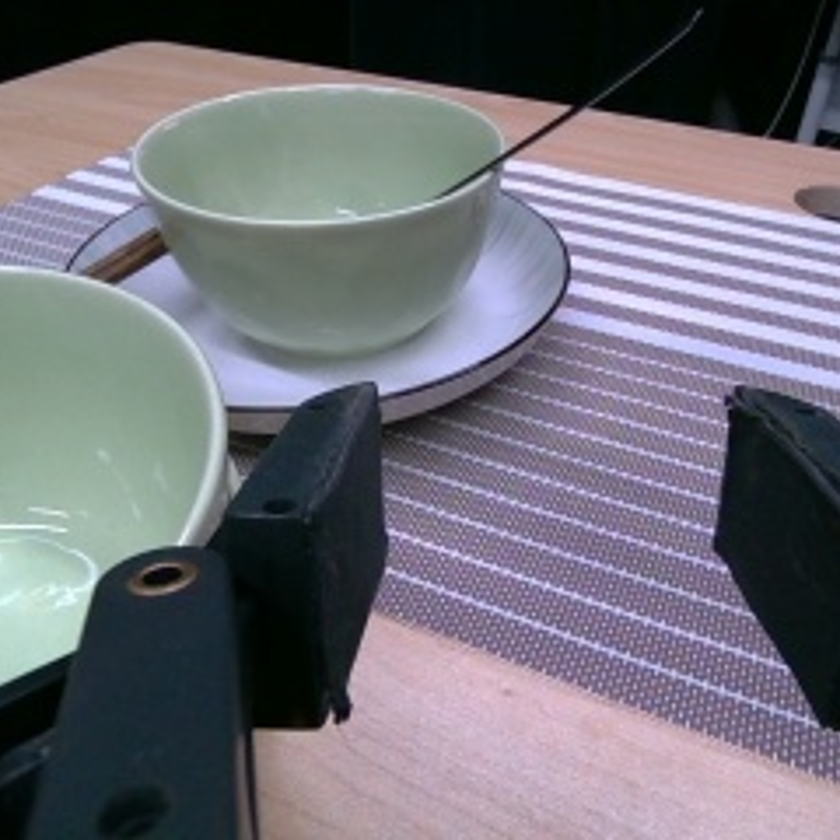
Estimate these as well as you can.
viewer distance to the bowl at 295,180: 30.3 centimeters
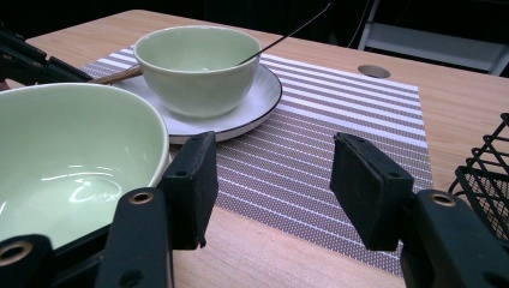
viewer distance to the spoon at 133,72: 29.7 centimeters
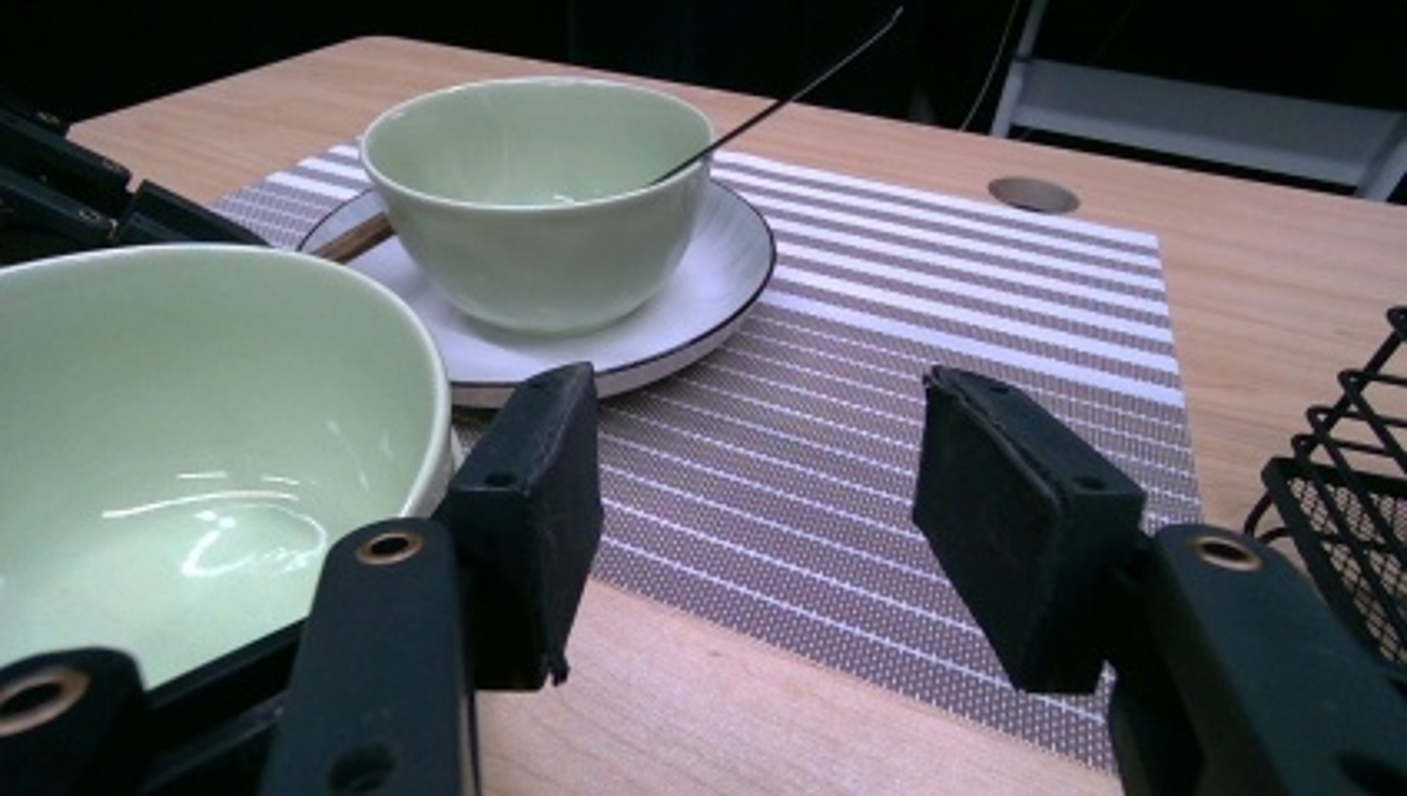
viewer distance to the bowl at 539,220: 20.8 centimeters
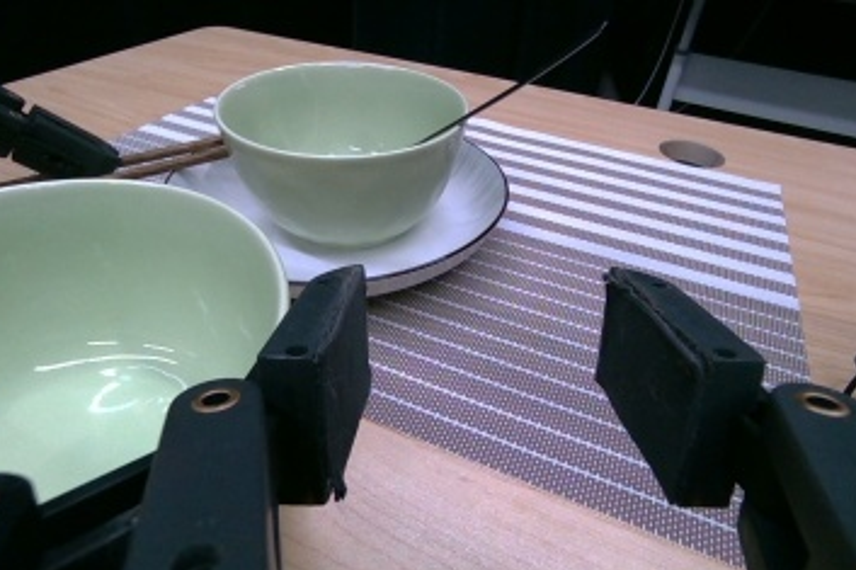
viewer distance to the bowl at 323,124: 30.8 centimeters
